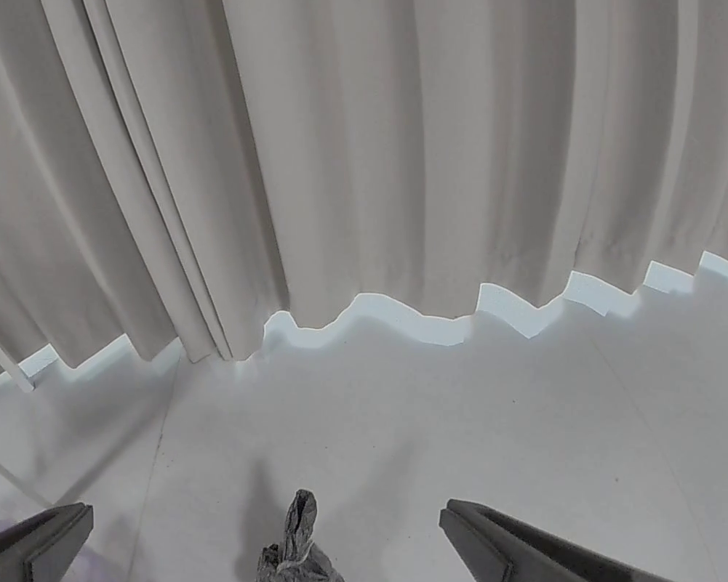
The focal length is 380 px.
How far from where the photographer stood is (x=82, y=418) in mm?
569

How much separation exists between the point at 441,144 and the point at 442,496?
480mm

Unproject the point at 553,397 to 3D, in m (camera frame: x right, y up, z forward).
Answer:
(0.318, -0.167, 0.599)

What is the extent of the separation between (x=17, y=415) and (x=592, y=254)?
127.0cm

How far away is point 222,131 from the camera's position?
1.631 feet

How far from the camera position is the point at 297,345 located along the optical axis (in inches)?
28.63

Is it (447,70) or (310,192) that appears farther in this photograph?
(310,192)

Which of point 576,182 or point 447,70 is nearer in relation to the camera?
point 447,70

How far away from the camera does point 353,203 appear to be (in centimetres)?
63.0

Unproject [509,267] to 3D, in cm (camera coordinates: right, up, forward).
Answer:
(27.2, 4.5, 71.1)

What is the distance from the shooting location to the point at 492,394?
61.5 cm

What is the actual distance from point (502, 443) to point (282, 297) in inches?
17.97

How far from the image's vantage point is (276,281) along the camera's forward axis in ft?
2.242

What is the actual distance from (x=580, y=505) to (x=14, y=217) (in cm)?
100.5

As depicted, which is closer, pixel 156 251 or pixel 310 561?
pixel 310 561

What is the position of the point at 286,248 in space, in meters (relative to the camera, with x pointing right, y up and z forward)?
(-0.125, 0.070, 0.612)

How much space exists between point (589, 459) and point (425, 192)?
46.5 cm

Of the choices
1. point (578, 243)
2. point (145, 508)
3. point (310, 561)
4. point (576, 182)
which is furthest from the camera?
point (578, 243)

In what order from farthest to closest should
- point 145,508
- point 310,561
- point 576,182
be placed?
point 576,182, point 145,508, point 310,561

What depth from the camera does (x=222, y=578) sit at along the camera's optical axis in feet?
1.224

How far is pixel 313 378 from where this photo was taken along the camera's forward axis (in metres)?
0.655

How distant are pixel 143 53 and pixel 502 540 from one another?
0.537m

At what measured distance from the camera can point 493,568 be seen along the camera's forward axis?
0.238 ft
